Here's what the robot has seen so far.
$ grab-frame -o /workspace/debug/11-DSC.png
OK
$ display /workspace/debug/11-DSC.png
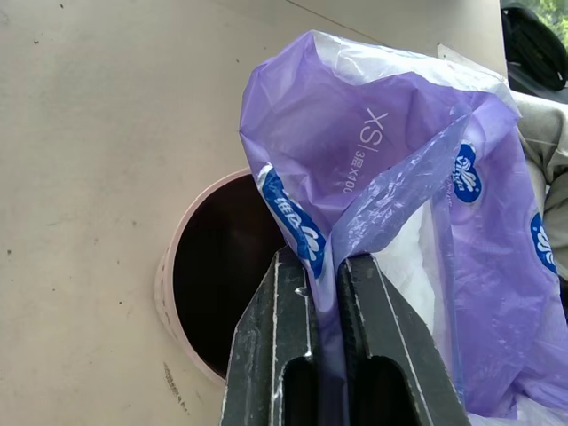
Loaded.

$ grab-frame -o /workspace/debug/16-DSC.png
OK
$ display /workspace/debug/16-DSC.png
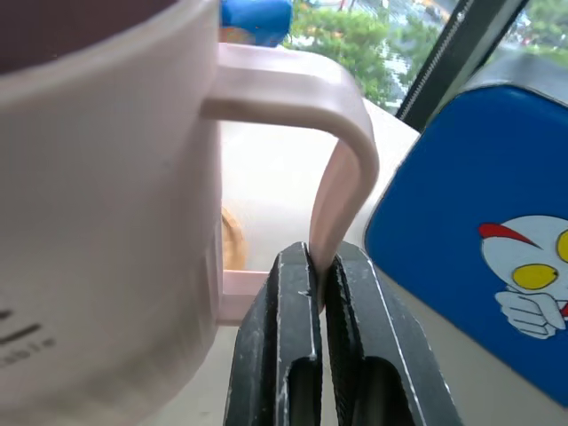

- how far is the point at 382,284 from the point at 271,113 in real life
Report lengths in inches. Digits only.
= 1.6
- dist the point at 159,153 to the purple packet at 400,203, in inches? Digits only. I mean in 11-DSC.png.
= 6.5
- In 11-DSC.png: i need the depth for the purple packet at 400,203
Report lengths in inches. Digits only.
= 3.5
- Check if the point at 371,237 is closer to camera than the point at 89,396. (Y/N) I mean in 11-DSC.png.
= Y
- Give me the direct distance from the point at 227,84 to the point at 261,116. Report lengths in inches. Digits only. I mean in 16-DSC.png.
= 0.4
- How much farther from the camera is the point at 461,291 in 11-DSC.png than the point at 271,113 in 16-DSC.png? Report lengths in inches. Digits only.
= 2.6
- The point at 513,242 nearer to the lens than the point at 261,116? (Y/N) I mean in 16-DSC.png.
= N
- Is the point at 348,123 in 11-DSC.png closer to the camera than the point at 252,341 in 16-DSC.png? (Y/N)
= N
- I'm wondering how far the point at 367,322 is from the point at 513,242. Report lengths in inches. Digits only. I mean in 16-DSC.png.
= 6.7
